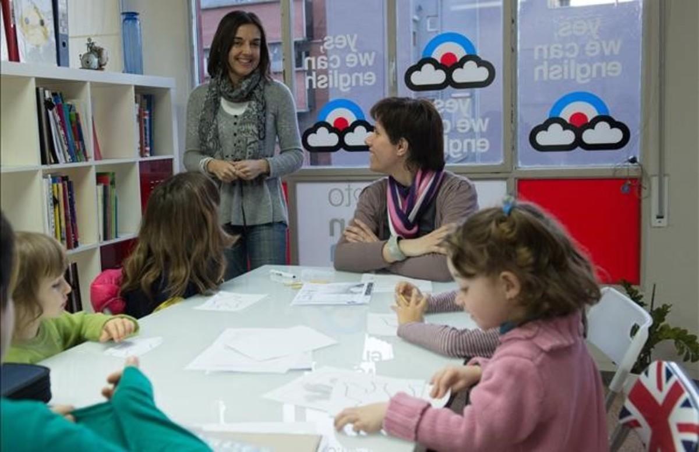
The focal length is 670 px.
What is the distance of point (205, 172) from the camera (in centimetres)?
273

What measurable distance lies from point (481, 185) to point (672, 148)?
937 mm

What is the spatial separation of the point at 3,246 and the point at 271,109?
2276 mm

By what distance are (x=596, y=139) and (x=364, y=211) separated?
156cm

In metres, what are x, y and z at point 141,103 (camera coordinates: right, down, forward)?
(-0.92, -0.55, 2.97)

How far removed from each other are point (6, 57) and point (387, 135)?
1.78 m

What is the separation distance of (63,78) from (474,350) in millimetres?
997

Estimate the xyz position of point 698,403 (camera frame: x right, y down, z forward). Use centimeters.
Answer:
(59, 30, 114)

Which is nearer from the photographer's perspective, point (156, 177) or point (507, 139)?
point (156, 177)

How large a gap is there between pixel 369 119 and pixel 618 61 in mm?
1308

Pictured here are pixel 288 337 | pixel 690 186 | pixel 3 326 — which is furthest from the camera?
pixel 690 186

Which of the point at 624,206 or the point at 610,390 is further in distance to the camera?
the point at 624,206

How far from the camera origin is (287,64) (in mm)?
3766

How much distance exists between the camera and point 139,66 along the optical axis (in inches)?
145

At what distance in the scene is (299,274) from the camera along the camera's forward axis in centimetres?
239

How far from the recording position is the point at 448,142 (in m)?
3.64

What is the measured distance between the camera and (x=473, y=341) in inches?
58.0

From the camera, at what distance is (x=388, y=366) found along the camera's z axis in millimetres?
1423

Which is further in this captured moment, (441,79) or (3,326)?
(441,79)

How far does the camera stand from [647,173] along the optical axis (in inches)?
130

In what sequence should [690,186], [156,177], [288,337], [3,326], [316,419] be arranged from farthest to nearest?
1. [690,186]
2. [156,177]
3. [288,337]
4. [316,419]
5. [3,326]

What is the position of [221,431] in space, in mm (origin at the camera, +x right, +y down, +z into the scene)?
(-211, 339, 1102)

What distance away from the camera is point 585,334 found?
5.65 ft
